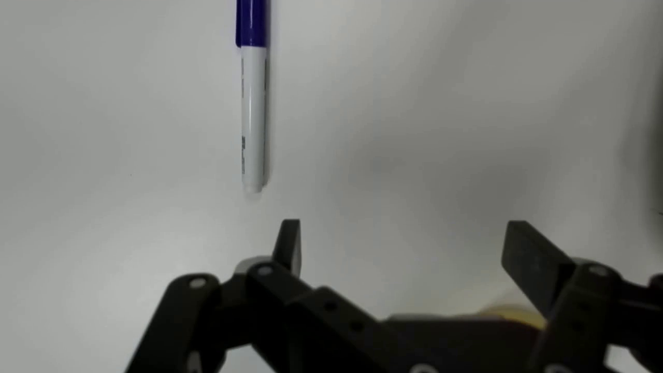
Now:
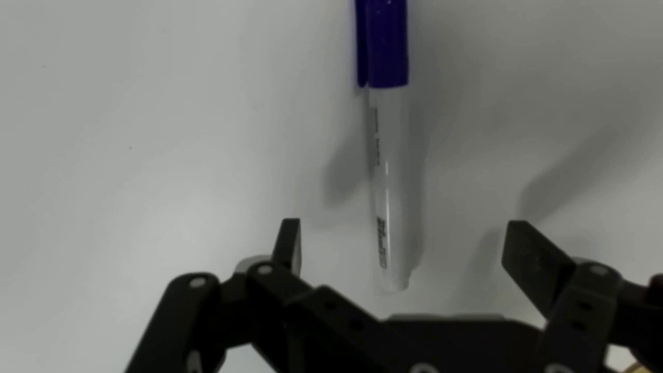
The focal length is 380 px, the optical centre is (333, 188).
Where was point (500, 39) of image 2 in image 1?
[352, 115]
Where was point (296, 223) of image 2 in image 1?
on the gripper
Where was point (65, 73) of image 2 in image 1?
[92, 128]
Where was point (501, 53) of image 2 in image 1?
[353, 123]
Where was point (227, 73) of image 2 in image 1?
[194, 130]
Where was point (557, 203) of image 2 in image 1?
[397, 213]
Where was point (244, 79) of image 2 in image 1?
[204, 133]
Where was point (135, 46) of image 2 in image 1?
[138, 113]
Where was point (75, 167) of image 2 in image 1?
[92, 187]
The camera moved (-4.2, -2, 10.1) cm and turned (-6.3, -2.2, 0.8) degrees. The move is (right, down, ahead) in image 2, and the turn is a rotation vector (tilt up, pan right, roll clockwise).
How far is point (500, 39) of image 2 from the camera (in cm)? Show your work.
Match in image 1: (352, 115)
Lens distortion: small
Without the rotation = (352, 115) rotated by (6.3, 2.2, -0.8) degrees = (366, 70)
Disparity in x = 366 - 500 = -134 px
Pixels from centre = 366 - 333 = 33 px
Depth = (focal length * move right - pixels from centre * move ahead) / disparity = (380 * (-4.2) - 33 * 10.1) / (-134) = (-1596 - 333.3) / (-134) = -1929.3 / (-134) = 14.4 cm
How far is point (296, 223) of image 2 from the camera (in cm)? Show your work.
Match in image 1: it moves with the camera, so can't triangulate
Depth ≈ 15.0 cm
